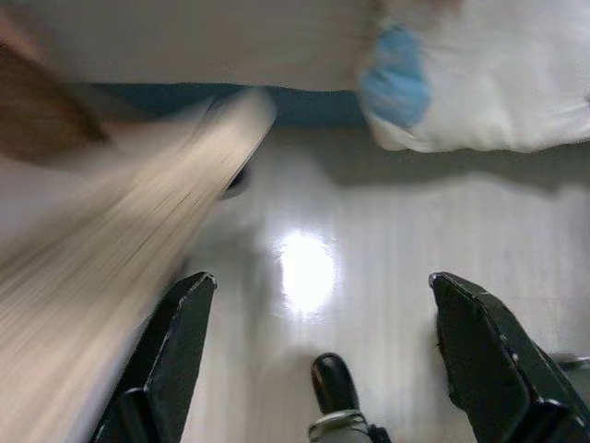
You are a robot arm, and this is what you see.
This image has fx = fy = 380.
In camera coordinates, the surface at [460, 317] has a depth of 94 mm.
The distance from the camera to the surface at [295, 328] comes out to 648 mm.
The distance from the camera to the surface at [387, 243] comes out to 683 mm.
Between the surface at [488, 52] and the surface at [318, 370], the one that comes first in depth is the surface at [488, 52].
